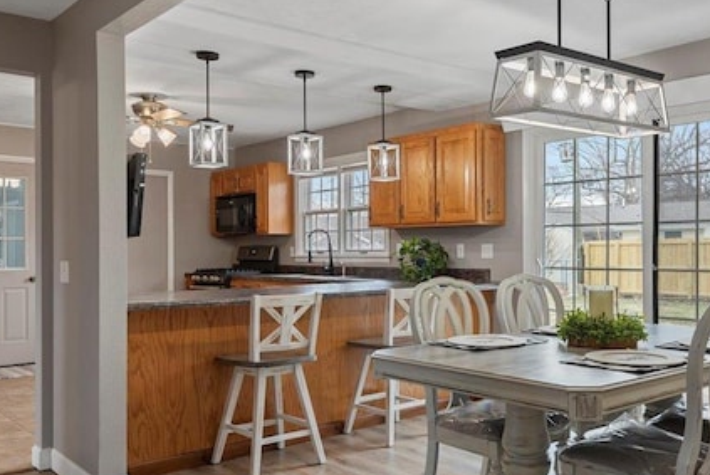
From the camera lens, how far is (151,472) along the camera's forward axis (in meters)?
3.63

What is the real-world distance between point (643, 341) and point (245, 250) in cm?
600

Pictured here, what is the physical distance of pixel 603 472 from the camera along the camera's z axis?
2.17 metres

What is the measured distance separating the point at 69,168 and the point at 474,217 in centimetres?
281

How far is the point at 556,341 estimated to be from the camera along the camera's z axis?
2.88 m

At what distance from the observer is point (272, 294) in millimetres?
4110

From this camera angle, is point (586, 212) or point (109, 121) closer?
point (109, 121)

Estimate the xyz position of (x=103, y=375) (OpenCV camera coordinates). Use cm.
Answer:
(-113, 62, 331)

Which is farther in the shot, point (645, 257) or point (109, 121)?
point (645, 257)

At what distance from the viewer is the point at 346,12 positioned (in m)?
3.70

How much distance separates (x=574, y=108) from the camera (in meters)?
2.76

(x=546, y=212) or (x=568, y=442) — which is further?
(x=546, y=212)

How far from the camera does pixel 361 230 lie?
6.96 m

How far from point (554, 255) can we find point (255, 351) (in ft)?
8.00

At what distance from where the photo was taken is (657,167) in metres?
4.30

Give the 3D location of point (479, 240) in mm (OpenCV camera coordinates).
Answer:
(974, 27, 5580)

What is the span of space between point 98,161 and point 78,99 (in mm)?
420

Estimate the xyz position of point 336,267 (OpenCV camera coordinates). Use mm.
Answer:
(-174, 298, 7034)

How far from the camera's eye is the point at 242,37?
13.5ft

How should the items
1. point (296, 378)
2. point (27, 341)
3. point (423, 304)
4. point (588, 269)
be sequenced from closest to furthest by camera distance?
point (423, 304)
point (296, 378)
point (588, 269)
point (27, 341)

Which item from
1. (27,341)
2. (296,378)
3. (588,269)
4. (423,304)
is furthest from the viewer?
(27,341)

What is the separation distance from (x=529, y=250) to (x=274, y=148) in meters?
3.61

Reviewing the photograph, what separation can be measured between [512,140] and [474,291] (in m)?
2.32
